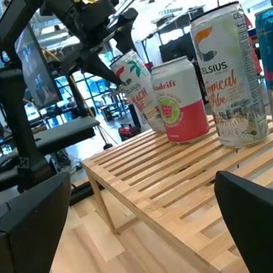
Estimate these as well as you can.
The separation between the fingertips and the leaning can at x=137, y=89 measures 0.355 m.
